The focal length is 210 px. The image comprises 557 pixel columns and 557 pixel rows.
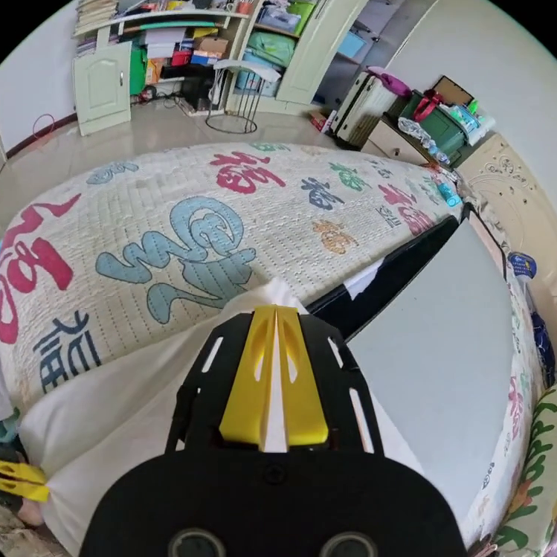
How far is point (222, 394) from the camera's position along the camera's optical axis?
0.07m

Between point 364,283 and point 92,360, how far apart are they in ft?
1.21

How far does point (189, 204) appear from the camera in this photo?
297 millimetres

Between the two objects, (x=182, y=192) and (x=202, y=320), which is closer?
(x=202, y=320)

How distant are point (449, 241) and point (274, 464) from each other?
0.80m

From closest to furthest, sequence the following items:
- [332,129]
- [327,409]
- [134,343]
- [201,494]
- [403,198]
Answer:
[201,494] < [327,409] < [134,343] < [403,198] < [332,129]

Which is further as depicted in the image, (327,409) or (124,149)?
(124,149)

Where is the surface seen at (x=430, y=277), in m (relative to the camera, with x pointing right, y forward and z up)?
(0.328, 0.390, 0.013)

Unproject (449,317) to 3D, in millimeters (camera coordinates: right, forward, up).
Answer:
(361, 351, -68)

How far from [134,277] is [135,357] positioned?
0.10 meters

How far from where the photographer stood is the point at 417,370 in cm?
25.8

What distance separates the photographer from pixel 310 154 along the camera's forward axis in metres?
0.52

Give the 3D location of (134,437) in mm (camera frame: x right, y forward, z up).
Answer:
(-136, 128, -140)

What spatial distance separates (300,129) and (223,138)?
0.97m

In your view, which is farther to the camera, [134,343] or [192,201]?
[192,201]

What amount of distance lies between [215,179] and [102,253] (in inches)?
8.56

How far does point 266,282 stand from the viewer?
26.4cm

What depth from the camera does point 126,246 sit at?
232 millimetres

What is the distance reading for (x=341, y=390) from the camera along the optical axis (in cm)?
6.6

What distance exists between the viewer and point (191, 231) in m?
0.27

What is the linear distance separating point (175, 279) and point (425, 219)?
2.367 ft

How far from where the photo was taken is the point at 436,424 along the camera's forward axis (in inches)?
8.81

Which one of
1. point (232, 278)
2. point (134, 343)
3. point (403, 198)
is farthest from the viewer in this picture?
point (403, 198)
